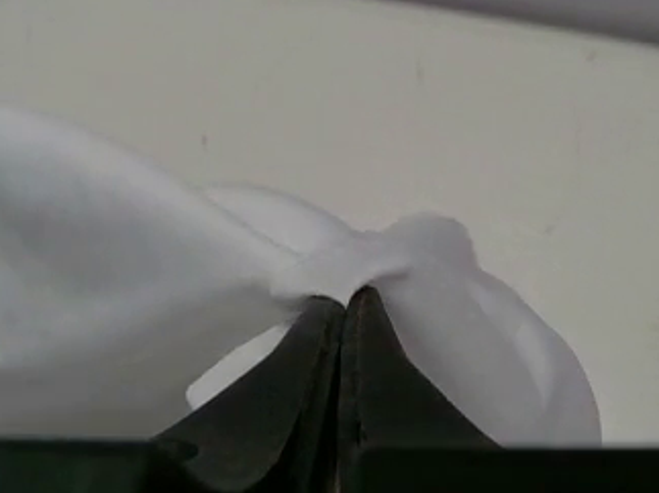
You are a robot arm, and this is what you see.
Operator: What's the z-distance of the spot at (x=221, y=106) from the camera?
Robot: I'd say 0.626 m.
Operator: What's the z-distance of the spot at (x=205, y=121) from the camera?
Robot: I'd say 0.621 m.
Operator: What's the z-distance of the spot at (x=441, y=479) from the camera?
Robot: I'd say 0.033 m.
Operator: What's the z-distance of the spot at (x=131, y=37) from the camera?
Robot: I'd say 0.670 m.
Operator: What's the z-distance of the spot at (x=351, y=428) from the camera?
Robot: I'd say 0.085 m.
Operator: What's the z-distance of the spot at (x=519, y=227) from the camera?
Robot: I'd say 0.545 m.
